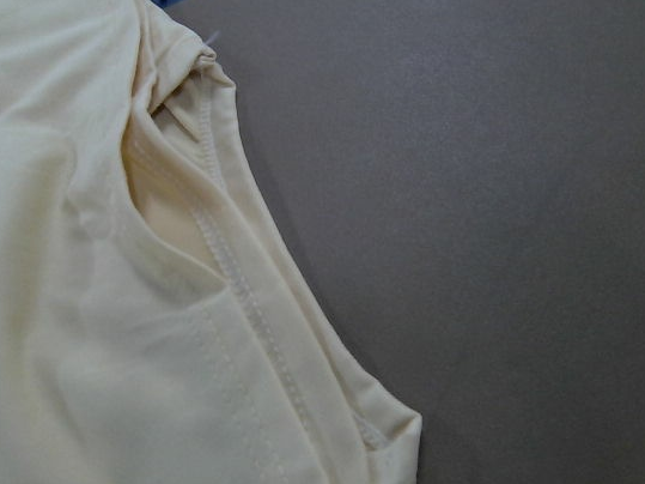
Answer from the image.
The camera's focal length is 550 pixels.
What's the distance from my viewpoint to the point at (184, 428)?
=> 17.8 centimetres.
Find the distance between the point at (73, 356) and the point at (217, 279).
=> 5.6 centimetres.
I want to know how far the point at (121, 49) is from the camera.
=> 24.2 centimetres.
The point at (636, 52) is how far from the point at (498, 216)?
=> 8.1 centimetres.
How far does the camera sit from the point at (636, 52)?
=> 19.9 centimetres.
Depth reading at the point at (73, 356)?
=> 19.3 centimetres.
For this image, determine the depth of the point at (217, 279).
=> 19.6 centimetres.
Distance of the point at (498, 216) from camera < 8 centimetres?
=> No.
